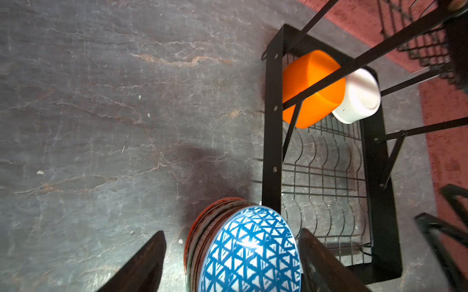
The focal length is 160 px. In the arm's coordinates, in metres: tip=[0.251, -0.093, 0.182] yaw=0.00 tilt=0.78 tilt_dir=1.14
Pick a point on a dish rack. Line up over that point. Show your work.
Dish rack: at (329, 163)
Where the gripper would land: (189, 204)
Gap right in the picture ≈ 0.282 m
Gap up in the picture ≈ 0.068 m
Picture right, in the arm's axes = (cos(yaw), sin(yaw)) = (cos(0.00), sin(0.00)) = (1.000, 0.000)
Picture up, in the arm's axes = (-sin(yaw), cos(yaw)) = (0.000, 1.000)
Move = gap right × picture right + gap up × picture up = 0.282 × (1.000, 0.000) + 0.068 × (0.000, 1.000) = (0.282, 0.068) m
Target = tip + move = (0.251, -0.093) + (0.282, 0.068) = (0.533, -0.025) m
Length of the move = √(0.282² + 0.068²) = 0.290 m
Lined up already (within 0.02 m)? 0.290 ≥ 0.02, so no
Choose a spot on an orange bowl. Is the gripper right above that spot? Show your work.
Orange bowl: at (314, 66)
Where the gripper would land: (189, 204)
Gap right in the picture ≈ 0.166 m
Gap up in the picture ≈ 0.197 m
Picture right, in the arm's axes = (cos(yaw), sin(yaw)) = (cos(0.00), sin(0.00)) = (1.000, 0.000)
Picture up, in the arm's axes = (-sin(yaw), cos(yaw)) = (0.000, 1.000)
Move = gap right × picture right + gap up × picture up = 0.166 × (1.000, 0.000) + 0.197 × (0.000, 1.000) = (0.166, 0.197) m
Target = tip + move = (0.251, -0.093) + (0.166, 0.197) = (0.417, 0.104) m
Length of the move = √(0.166² + 0.197²) = 0.258 m
Lined up (within 0.02 m)? 0.258 ≥ 0.02, so no
